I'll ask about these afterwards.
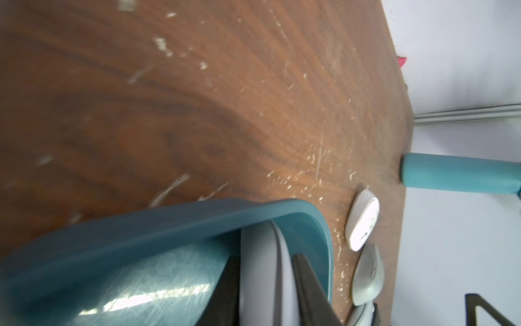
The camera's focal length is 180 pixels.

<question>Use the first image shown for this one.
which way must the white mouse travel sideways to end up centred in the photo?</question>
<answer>Left.</answer>
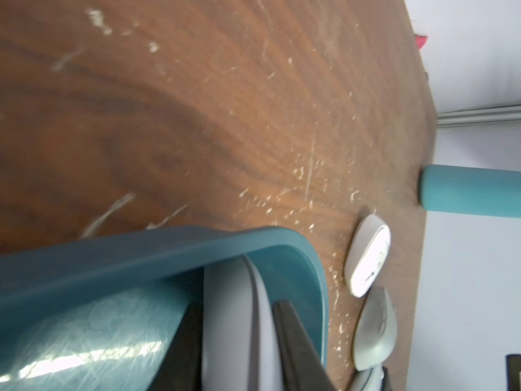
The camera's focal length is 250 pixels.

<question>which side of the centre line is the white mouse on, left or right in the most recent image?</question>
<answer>Right.</answer>
